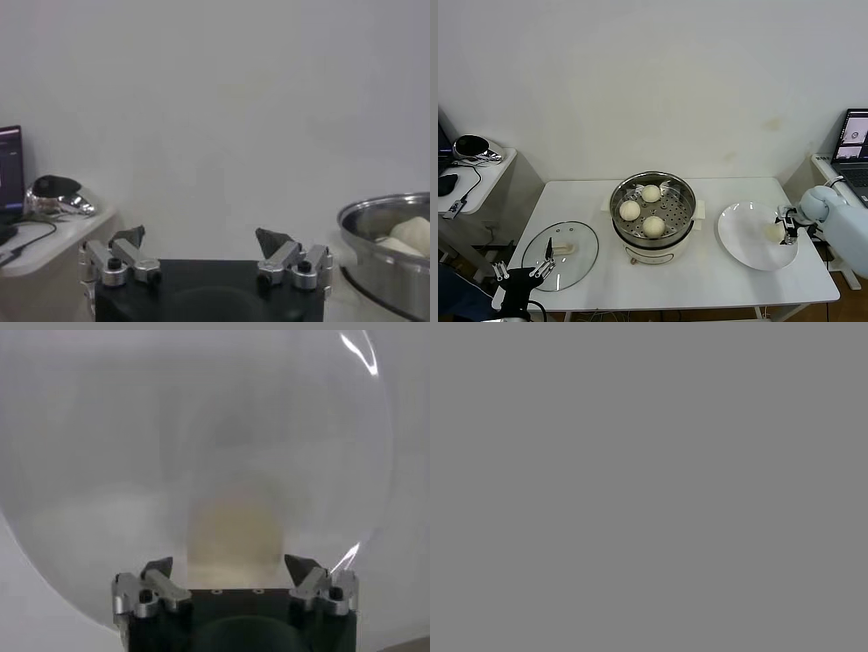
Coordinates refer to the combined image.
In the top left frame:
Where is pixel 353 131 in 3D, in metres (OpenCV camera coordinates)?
(0.323, -0.069, 0.704)

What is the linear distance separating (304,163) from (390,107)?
225 millimetres

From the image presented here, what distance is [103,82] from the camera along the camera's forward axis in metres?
0.753

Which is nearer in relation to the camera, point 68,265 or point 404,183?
point 404,183

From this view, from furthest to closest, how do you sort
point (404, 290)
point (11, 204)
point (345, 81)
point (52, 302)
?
point (52, 302) → point (11, 204) → point (345, 81) → point (404, 290)

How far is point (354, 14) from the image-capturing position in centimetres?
68.4

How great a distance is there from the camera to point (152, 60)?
73.8cm

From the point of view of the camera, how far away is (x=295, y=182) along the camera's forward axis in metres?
0.727

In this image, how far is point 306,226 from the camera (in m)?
0.735

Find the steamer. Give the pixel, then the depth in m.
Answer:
(400, 261), 0.321 m

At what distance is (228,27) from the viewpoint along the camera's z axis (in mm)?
715

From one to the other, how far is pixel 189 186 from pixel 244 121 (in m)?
0.218

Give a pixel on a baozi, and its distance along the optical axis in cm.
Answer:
[421,234], 45.7 cm

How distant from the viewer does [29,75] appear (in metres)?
0.771

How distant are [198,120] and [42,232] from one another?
44.3cm

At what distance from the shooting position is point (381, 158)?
70.2 cm

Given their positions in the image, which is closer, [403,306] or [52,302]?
[403,306]

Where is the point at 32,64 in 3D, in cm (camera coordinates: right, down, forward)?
(-51.5, -27.3, 76.8)

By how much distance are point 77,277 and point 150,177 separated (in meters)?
0.374
